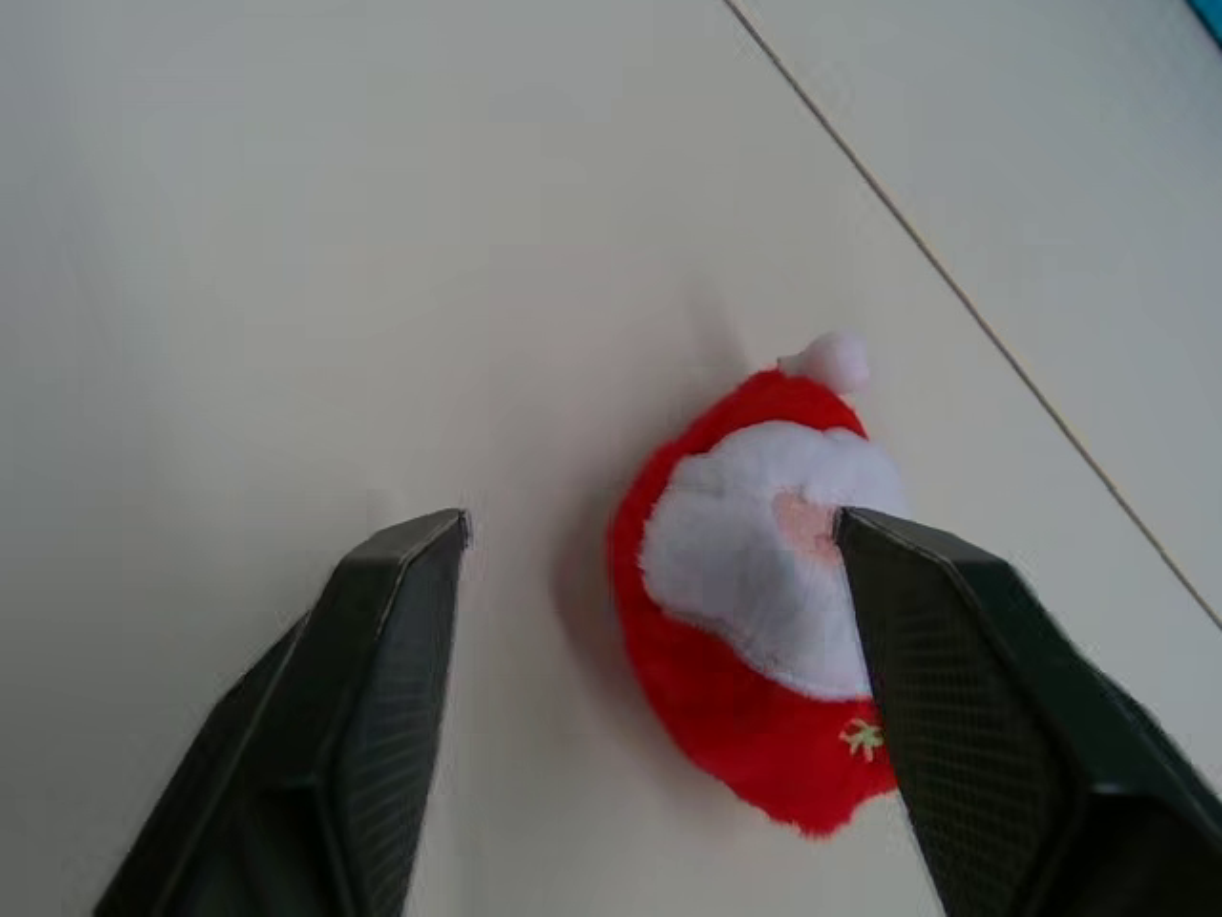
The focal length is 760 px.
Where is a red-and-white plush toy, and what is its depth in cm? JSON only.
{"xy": [753, 593], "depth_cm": 11.5}
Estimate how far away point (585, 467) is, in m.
0.142
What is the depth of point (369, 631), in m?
0.066
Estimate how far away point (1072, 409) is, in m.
0.238
